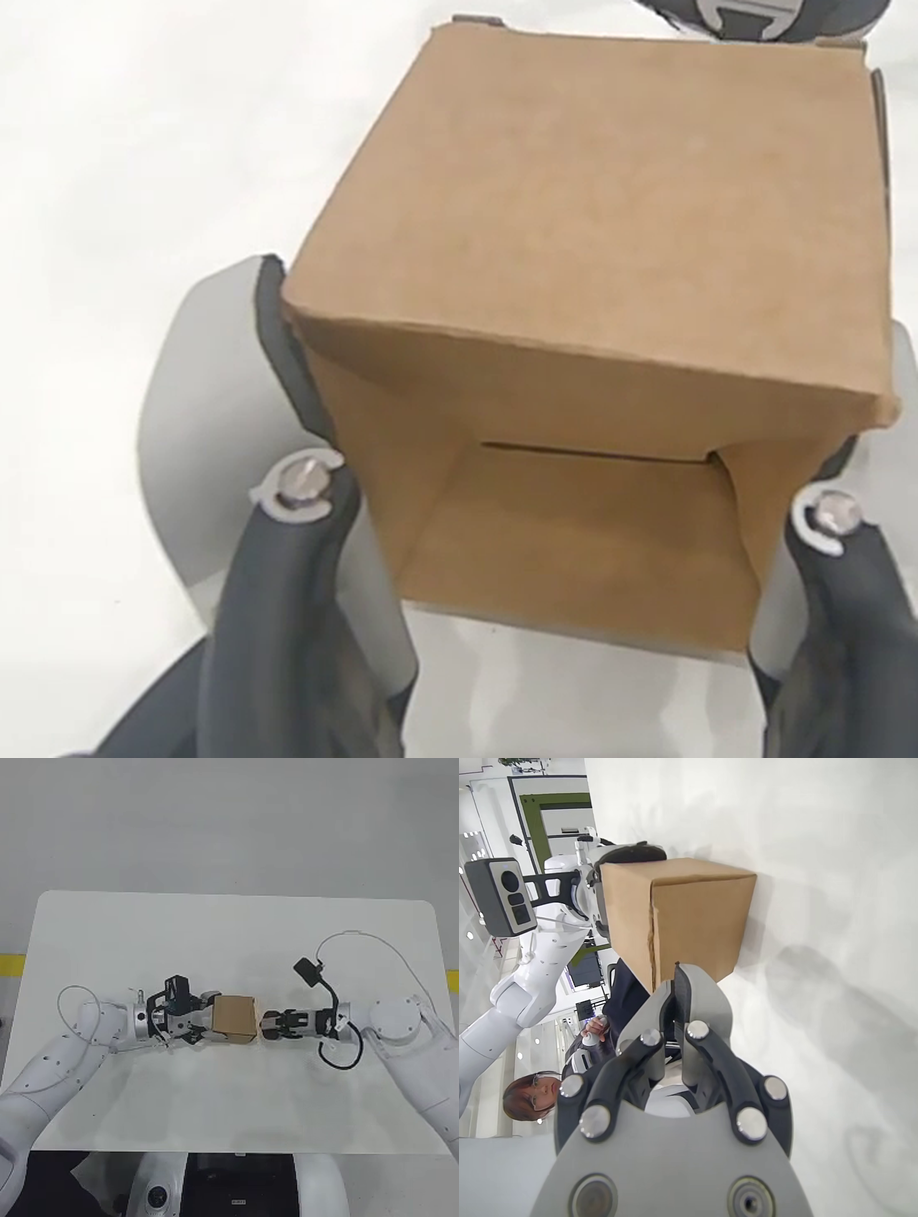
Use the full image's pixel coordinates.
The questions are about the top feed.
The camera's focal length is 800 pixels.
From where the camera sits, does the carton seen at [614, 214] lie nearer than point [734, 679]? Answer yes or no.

Yes.

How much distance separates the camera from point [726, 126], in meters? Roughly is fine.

About 0.12 m.

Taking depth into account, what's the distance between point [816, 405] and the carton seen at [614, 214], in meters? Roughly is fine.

Around 0.04 m, point to point.

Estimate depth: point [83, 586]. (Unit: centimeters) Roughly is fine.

Looks like 18 cm.

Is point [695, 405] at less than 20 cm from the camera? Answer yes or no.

Yes.

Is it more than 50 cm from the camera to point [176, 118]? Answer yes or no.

No.

